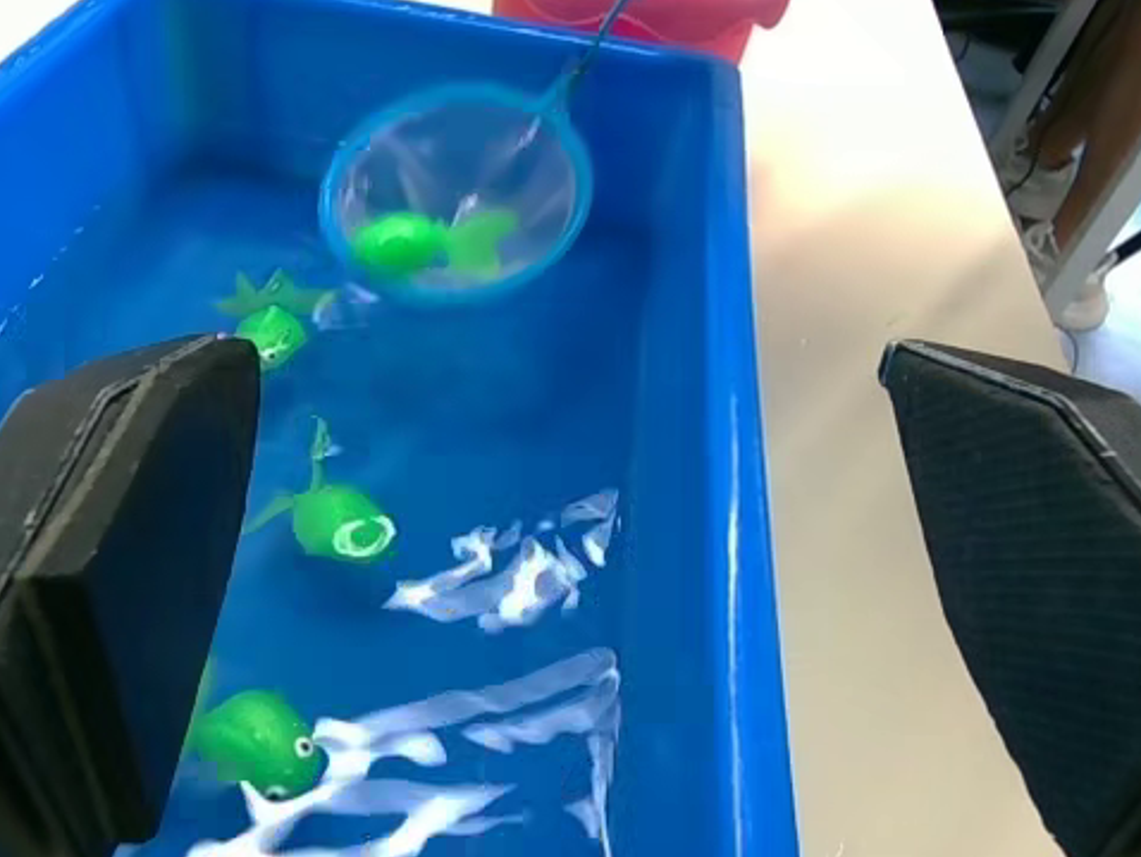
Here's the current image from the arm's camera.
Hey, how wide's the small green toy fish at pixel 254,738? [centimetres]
1.7 centimeters
